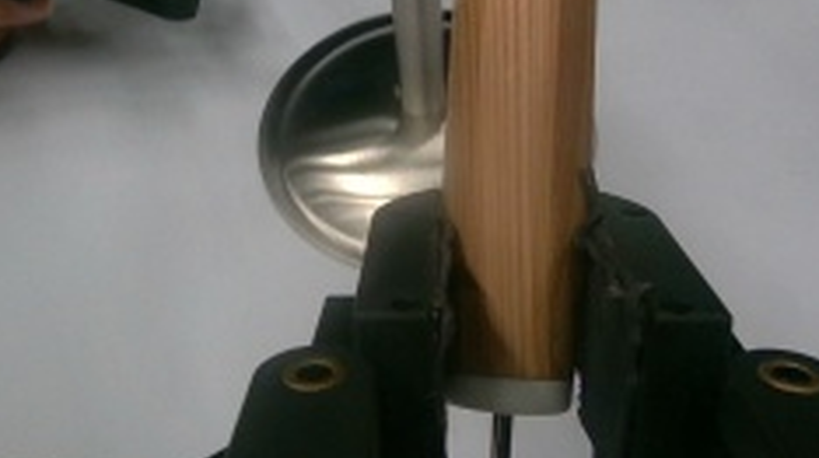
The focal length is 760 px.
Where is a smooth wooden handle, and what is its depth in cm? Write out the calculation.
Pixel: (519, 127)
Opposite edges: (451, 103), (590, 110)
Apparent size = sqrt((590 - 451)^2 + (110 - 103)^2) = 139 px
Physical size ≈ 1.8 cm
Distance = focal length * physical size / apparent size = 760 * 1.8 / 139 = 9.8 cm
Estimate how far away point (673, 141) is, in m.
0.334
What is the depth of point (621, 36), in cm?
36.6
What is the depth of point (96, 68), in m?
0.365
